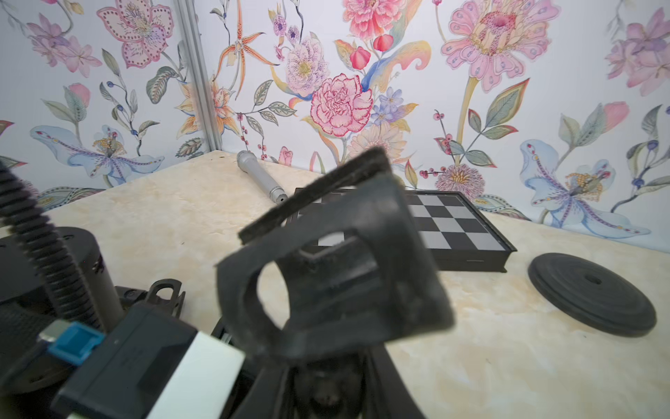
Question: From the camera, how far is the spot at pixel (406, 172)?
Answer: 535 millimeters

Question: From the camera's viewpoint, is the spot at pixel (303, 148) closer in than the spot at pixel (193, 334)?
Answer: Nope

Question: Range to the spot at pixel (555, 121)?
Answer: 398 millimeters

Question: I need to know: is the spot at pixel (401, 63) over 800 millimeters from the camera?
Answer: Nope

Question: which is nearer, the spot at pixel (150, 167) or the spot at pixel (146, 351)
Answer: The spot at pixel (146, 351)

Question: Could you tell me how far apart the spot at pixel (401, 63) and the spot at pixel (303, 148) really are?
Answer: 288 millimeters

